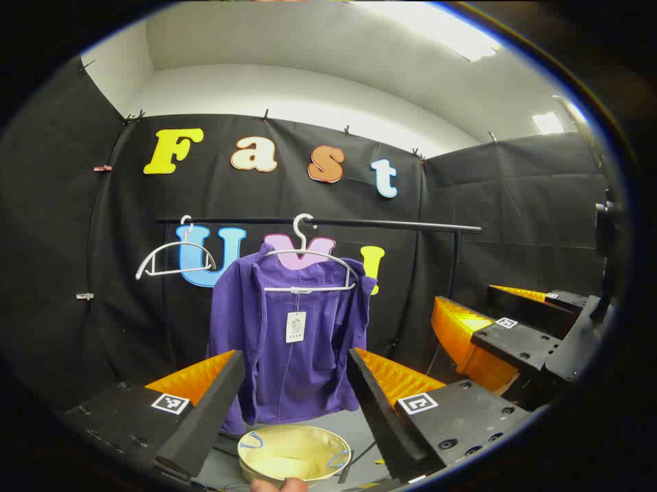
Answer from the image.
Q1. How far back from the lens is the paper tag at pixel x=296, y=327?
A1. The paper tag at pixel x=296, y=327 sits about 523 mm away.

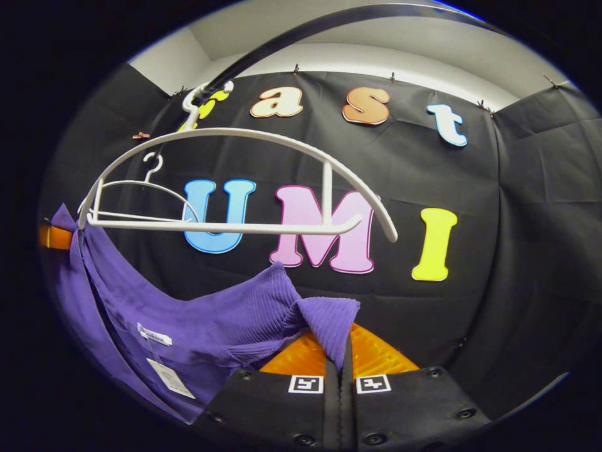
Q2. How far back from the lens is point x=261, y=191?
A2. Point x=261, y=191 sits about 677 mm away.

